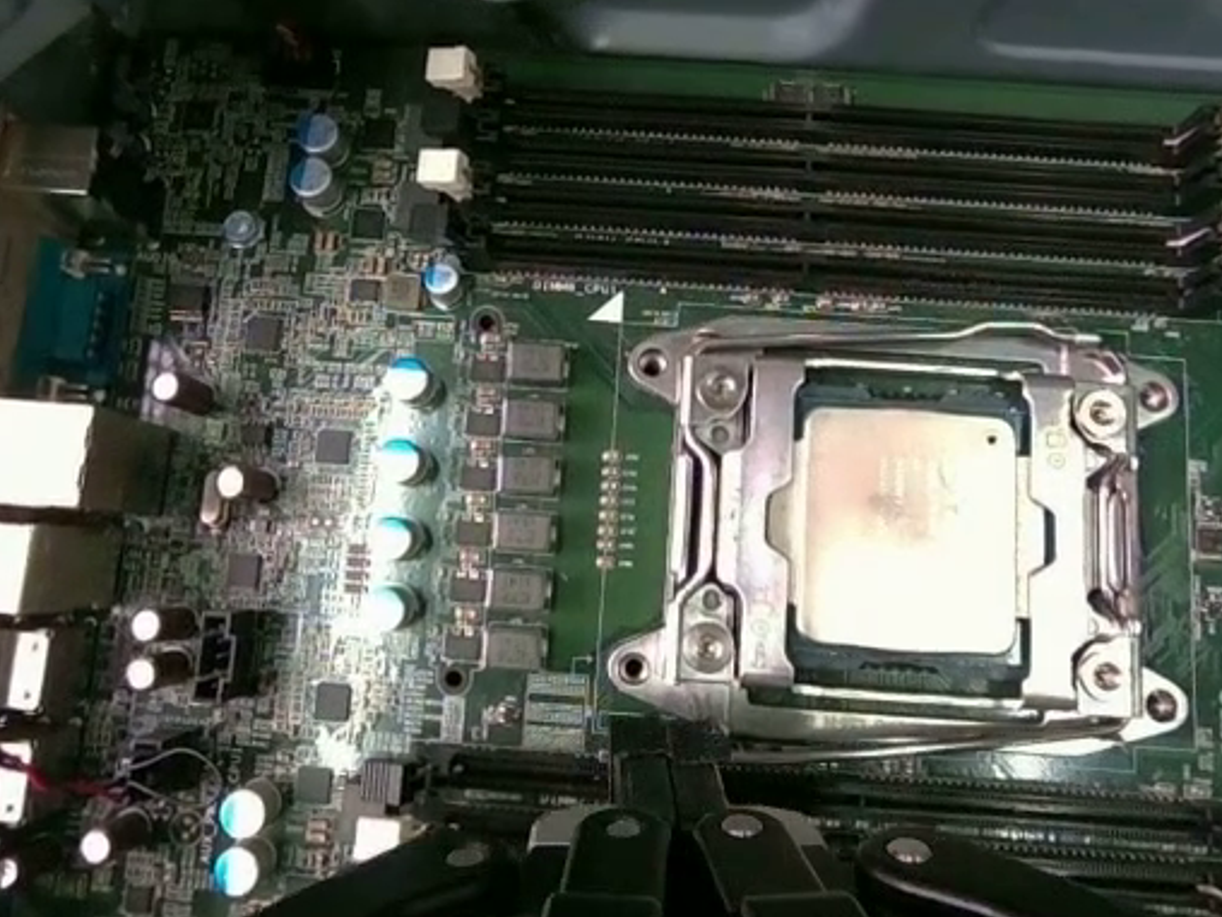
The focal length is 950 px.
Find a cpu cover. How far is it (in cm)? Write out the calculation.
Position in the image: (737, 525)
Edge pixels: (672, 539), (1136, 539)
Span in the image = 1136 - 672 = 464 px
Real span ≈ 8.2 cm
Distance from the camera = focal length × real span / span in the image = 950 × 8.2 / 464 = 16.8 cm
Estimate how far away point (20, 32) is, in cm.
13.6
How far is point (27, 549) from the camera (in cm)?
14.9
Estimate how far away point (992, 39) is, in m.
0.179
